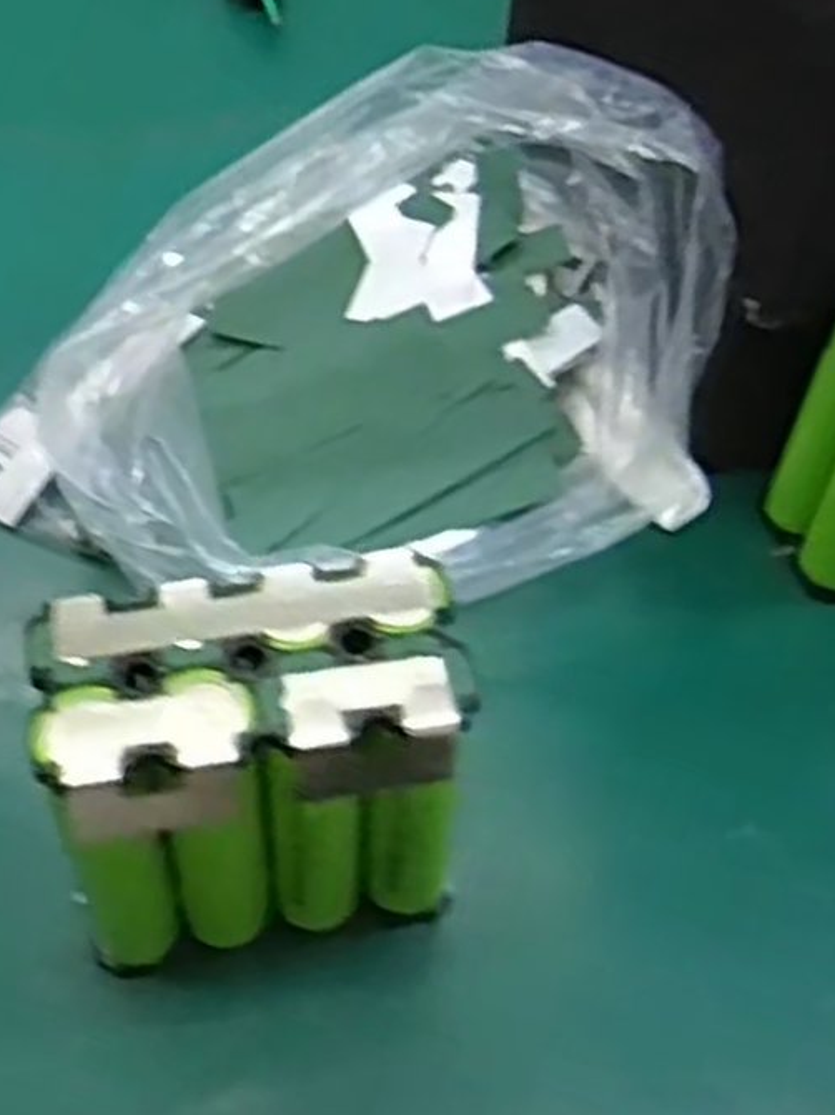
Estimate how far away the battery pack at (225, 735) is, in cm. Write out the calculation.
Endpoints: (39, 783), (477, 700)
Actual size ~ 15.8 cm
Size in pixels = sqrt((477 - 39)**2 + (783 - 700)**2) = 446 px
Focal length ~ 1310 px
Depth = focal length * actual size / size in pixels = 1310 * 15.8 / 446 = 46.4 cm
